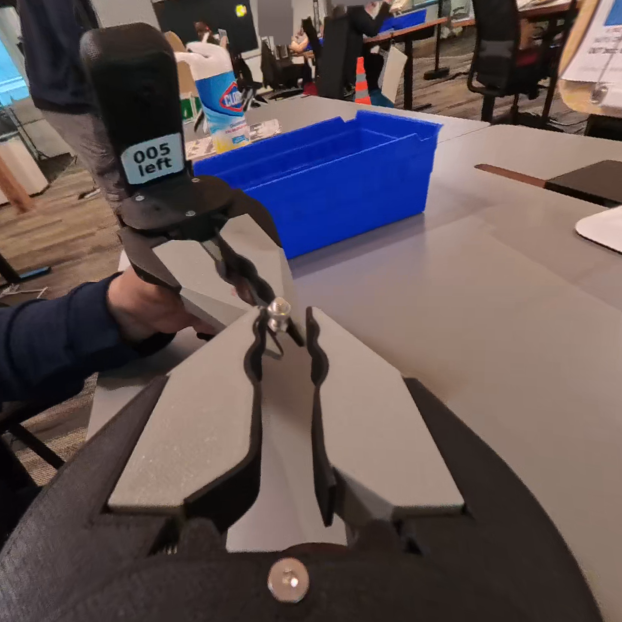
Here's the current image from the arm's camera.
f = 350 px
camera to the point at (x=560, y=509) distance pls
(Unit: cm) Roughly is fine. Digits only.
18
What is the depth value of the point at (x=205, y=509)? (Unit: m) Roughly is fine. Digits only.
0.06
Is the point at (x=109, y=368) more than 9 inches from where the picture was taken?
Yep.
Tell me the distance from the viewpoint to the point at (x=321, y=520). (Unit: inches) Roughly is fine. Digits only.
8
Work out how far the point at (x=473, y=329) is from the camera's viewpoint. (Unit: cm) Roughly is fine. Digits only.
30
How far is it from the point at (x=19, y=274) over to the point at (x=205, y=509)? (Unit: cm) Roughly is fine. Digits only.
363
